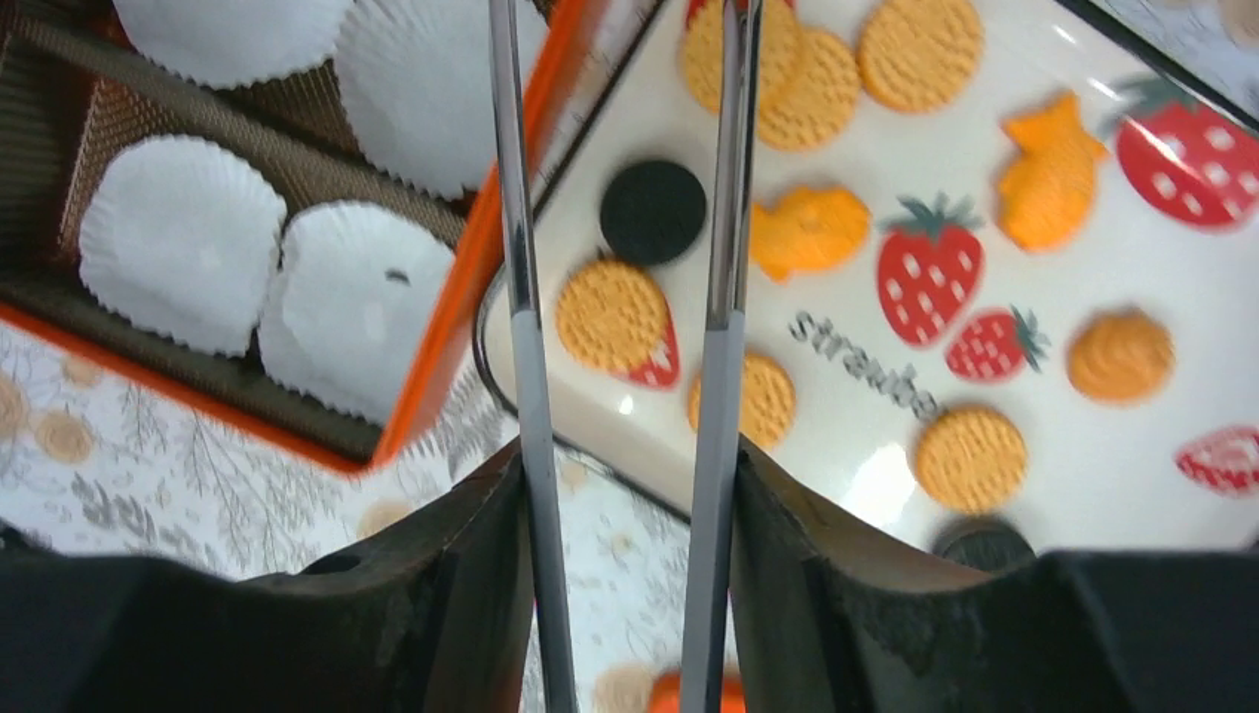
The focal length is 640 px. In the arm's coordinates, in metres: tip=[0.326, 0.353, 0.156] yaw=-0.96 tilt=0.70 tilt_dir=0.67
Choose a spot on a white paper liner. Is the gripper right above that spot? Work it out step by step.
White paper liner: pixel (186, 214)
Going straight down, the gripper lands at: (650, 352)
Offset right in the image ≈ -0.211 m
Offset up in the image ≈ 0.063 m
Image right, in the arm's axes = (cos(yaw), sin(yaw)) = (cos(-0.96), sin(-0.96)) = (0.574, -0.819)
Image up, in the arm's axes = (-sin(yaw), cos(yaw)) = (0.819, 0.574)
Move = offset right × image right + offset up × image up = -0.211 × (0.574, -0.819) + 0.063 × (0.819, 0.574) = (-0.070, 0.209) m
Goal = tip + move = (0.326, 0.353) + (-0.070, 0.209) = (0.256, 0.562) m
Distance to move = √((-0.070)² + 0.209²) = 0.220 m
Lined up (within 0.02 m)? 0.220 ≥ 0.02, so no
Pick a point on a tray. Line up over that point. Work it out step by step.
Tray: pixel (1142, 476)
Going straight down, the gripper lands at: (650, 352)
Offset right in the image ≈ 0.229 m
Offset up in the image ≈ -0.059 m
Image right, in the arm's axes = (cos(yaw), sin(yaw)) = (cos(-0.96), sin(-0.96)) = (0.574, -0.819)
Image up, in the arm's axes = (-sin(yaw), cos(yaw)) = (0.819, 0.574)
Move = offset right × image right + offset up × image up = 0.229 × (0.574, -0.819) + (-0.059) × (0.819, 0.574) = (0.083, -0.221) m
Goal = tip + move = (0.326, 0.353) + (0.083, -0.221) = (0.409, 0.132) m
Distance to move = √(0.083² + (-0.221)²) = 0.236 m
Lined up before the move (within 0.02 m)? 0.236 ≥ 0.02, so no
